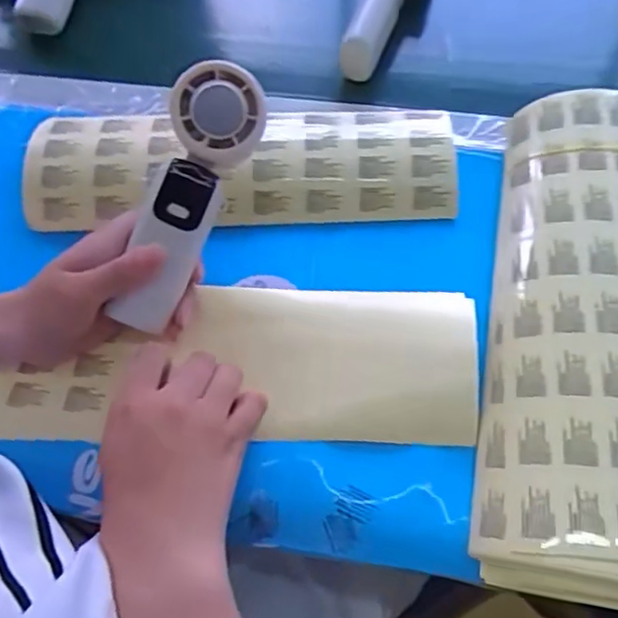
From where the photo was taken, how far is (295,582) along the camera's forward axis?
0.479 m

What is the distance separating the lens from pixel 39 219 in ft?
1.450

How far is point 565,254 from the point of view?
1.210 ft

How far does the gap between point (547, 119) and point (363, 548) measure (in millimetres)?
307

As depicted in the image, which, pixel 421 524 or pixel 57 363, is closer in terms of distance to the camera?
pixel 421 524

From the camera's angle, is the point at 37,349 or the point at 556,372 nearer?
the point at 556,372

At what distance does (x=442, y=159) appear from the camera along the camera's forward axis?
1.392 feet

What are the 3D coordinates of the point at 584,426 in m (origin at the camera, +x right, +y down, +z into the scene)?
(0.148, 0.064, 0.324)

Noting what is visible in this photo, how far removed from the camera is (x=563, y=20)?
1343 millimetres

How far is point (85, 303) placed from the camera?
0.356 meters

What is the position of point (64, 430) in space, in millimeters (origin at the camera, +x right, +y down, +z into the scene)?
(-156, 78, 384)

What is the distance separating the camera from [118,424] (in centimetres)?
32.0

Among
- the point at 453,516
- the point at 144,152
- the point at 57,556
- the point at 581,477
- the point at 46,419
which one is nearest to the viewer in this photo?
the point at 57,556

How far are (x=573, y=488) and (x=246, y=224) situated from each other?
0.880 ft

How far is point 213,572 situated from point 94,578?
0.054m

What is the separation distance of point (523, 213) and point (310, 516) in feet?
0.780

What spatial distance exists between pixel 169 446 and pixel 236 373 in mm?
69

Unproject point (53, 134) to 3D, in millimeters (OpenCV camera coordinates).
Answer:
(-190, -130, 448)

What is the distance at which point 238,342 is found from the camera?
0.388 meters

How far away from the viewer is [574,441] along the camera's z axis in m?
0.322

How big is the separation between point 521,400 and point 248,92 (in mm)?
241

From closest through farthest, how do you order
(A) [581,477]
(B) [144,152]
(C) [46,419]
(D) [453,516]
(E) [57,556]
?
(E) [57,556] → (A) [581,477] → (D) [453,516] → (C) [46,419] → (B) [144,152]

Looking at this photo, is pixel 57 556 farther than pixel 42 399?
No
